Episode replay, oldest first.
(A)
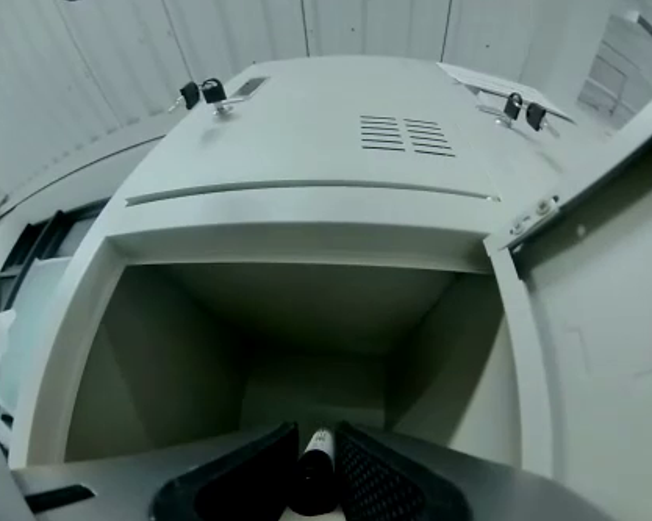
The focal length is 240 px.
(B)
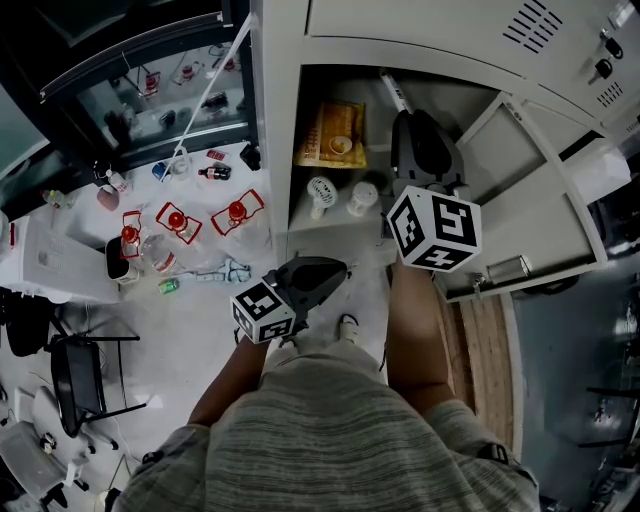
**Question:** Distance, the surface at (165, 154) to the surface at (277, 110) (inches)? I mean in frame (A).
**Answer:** 4.4 inches

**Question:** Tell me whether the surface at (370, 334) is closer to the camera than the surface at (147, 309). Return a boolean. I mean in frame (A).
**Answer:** False

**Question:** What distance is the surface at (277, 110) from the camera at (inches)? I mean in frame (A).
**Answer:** 8.4 inches

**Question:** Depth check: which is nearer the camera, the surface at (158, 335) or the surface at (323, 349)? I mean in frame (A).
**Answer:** The surface at (158, 335)

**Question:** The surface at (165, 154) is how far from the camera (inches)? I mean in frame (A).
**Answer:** 7.4 inches

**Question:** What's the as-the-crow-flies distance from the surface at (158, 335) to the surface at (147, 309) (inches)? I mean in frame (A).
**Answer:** 1.3 inches

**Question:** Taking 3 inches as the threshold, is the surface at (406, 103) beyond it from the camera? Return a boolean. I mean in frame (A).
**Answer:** True

